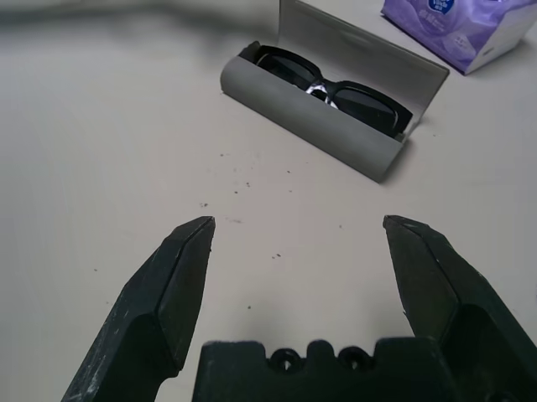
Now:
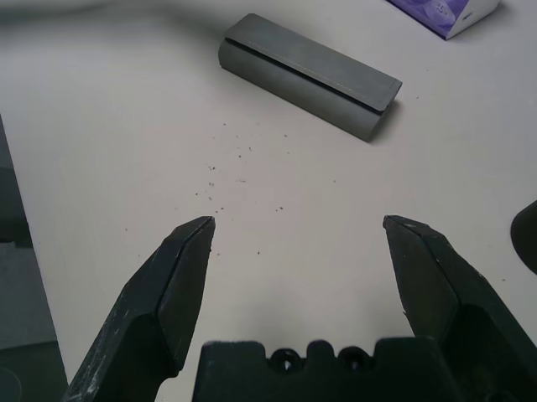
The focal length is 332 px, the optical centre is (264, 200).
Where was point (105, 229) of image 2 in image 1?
[75, 270]
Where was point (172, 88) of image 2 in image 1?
[168, 111]
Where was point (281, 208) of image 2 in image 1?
[279, 254]
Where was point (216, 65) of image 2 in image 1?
[217, 90]
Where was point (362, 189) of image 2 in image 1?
[372, 236]
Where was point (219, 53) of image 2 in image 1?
[221, 77]
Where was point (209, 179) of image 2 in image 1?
hidden
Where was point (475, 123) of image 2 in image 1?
[497, 166]
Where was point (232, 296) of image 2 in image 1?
hidden
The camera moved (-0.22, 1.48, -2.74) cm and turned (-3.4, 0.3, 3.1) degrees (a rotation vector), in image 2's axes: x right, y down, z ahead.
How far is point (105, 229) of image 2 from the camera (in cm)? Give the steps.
Same point in image 1: (75, 270)
Lens distortion: small
Without the rotation = (75, 270) rotated by (3.4, -0.3, -3.1) degrees = (78, 260)
Disparity in y = 260 - 229 = 31 px
Pixels from centre = 260 - 200 = 60 px
Depth = (focal length * move down - pixels from centre * move ahead) / disparity = (332 * 1.48 - 60 * (-2.74)) / 31 = (491.36 - (-164.4)) / 31 = 655.76 / 31 = 21.2 cm
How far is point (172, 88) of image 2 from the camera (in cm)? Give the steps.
Same point in image 1: (168, 111)
Lens distortion: small
Without the rotation = (168, 111) rotated by (3.4, -0.3, -3.1) degrees = (159, 95)
Disparity in x = 159 - 172 = -13 px
Pixels from centre = 159 - 264 = -105 px
Depth = (focal length * move right - pixels from centre * move ahead) / disparity = (332 * (-0.22) - (-105) * (-2.74)) / (-13) = (-73.04 - 287.7) / (-13) = -360.74 / (-13) = 27.7 cm
